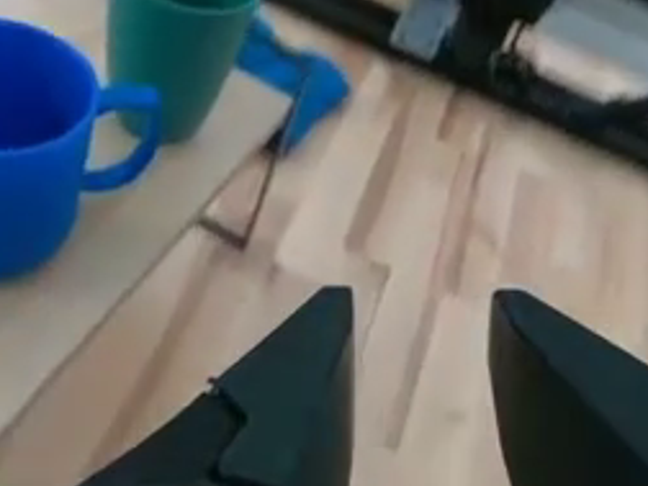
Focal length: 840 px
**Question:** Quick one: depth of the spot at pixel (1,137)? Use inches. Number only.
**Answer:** 15.7

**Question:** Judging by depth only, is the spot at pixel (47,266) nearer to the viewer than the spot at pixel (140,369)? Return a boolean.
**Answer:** true

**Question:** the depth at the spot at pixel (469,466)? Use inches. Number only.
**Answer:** 23.2

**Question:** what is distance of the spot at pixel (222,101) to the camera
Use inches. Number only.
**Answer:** 21.3

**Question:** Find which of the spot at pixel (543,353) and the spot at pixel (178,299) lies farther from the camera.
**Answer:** spot at pixel (178,299)

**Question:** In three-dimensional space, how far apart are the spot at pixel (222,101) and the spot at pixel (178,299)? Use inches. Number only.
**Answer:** 6.2

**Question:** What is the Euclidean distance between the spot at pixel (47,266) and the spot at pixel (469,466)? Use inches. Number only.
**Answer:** 12.7

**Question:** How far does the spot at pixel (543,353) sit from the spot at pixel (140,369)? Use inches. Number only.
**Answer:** 20.3

